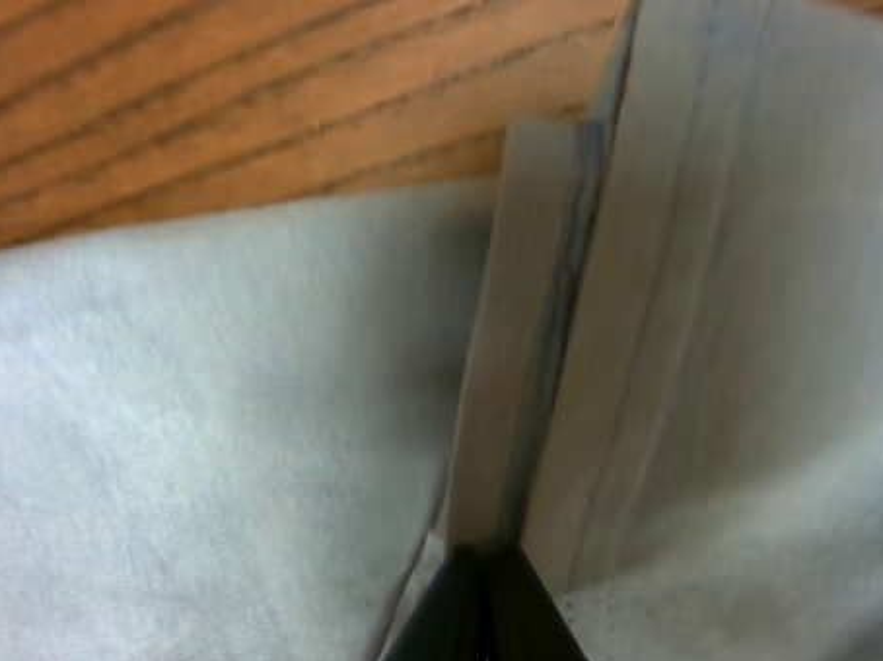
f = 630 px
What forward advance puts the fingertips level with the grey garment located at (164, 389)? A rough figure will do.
Around 3cm forward.

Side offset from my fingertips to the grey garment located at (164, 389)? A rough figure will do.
Looks like 6cm to the left.

